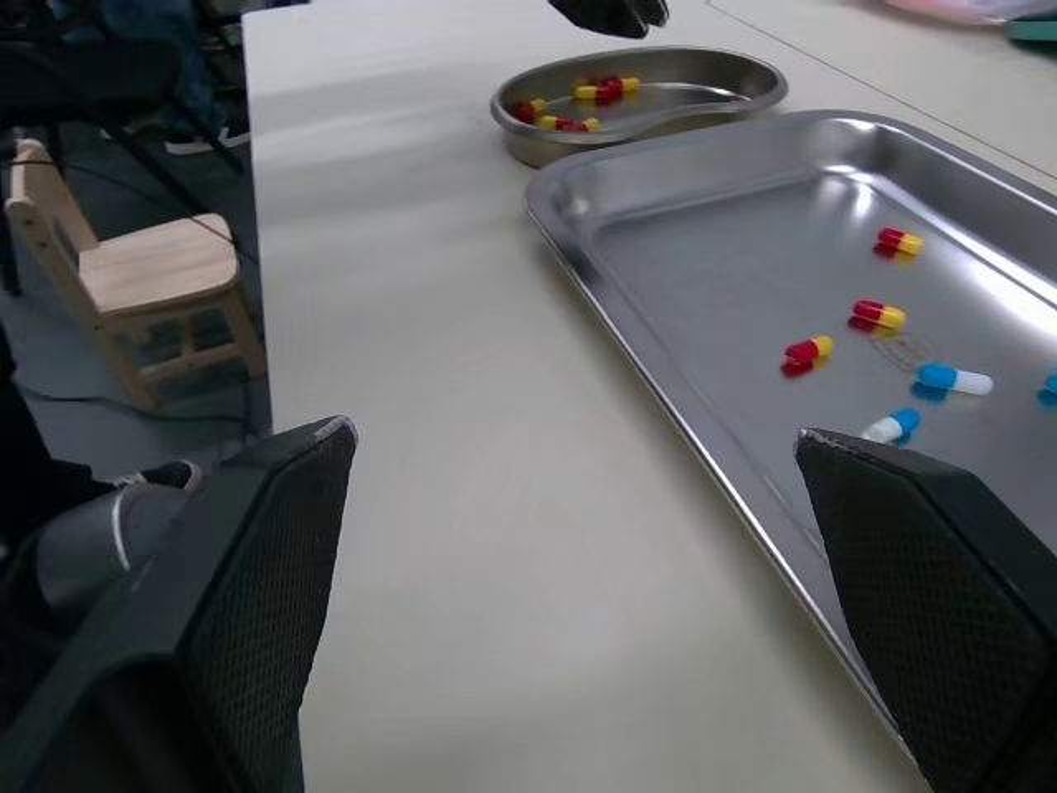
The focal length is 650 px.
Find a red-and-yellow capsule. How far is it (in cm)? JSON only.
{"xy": [867, 309], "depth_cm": 24.9}
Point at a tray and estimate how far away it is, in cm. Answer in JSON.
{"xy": [696, 86], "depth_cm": 42.3}
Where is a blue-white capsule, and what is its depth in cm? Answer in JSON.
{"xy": [948, 379], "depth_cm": 22.1}
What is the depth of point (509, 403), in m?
0.231
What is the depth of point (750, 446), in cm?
21.1
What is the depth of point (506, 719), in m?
0.155
